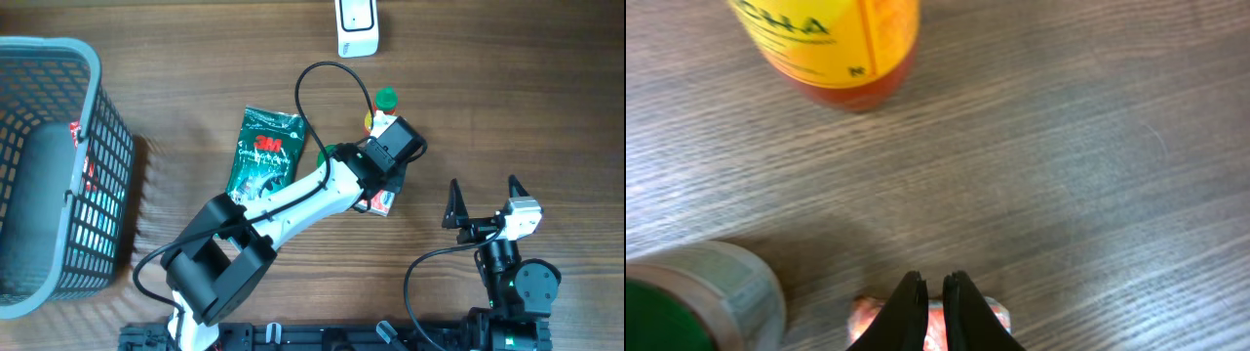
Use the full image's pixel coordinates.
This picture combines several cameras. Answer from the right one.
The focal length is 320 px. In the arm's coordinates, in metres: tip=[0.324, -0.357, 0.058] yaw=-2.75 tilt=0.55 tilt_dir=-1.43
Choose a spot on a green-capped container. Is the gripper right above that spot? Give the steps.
Green-capped container: at (694, 297)
Going straight down, the gripper lands at: (917, 251)
Offset right in the picture ≈ -0.072 m
Offset up in the picture ≈ -0.003 m
Picture right, in the arm's axes = (cos(yaw), sin(yaw)) = (cos(-2.75), sin(-2.75)) = (-0.924, -0.382)
Picture up, in the arm's axes = (-sin(yaw), cos(yaw)) = (0.382, -0.924)
Move = offset right · picture right + offset up · picture up = -0.072 · (-0.924, -0.382) + (-0.003) · (0.382, -0.924) = (0.065, 0.030) m
New position = tip + move = (0.324, -0.357) + (0.065, 0.030) = (0.389, -0.327) m
Length of the move = √(0.065² + 0.030²) = 0.072 m
Lined up (within 0.02 m)? 0.072 ≥ 0.02, so no
